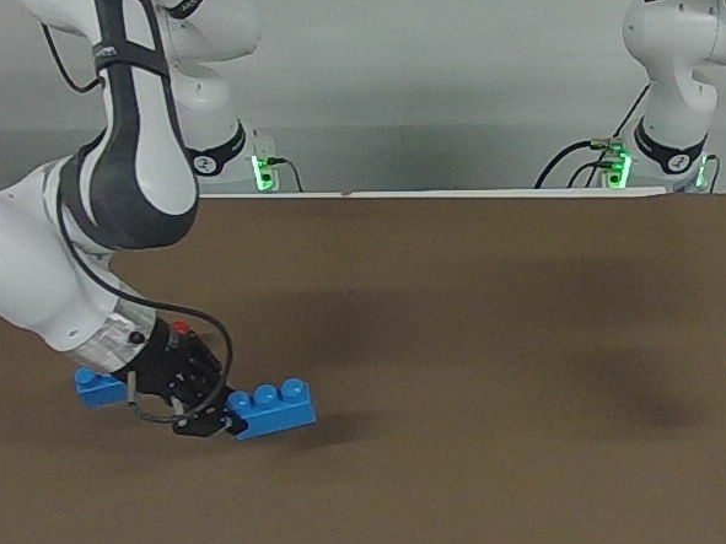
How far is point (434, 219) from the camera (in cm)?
121.1
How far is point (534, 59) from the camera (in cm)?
176.8
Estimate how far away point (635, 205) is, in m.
1.24
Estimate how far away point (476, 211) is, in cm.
122.4
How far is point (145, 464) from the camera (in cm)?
95.3
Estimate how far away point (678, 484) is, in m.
0.95
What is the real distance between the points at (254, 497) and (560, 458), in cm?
38.8
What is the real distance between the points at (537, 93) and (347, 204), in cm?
82.2
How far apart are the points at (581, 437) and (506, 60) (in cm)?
110.3
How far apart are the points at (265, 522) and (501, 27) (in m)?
1.25
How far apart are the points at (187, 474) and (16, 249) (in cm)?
40.6
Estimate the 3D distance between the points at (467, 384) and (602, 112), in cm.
112.9
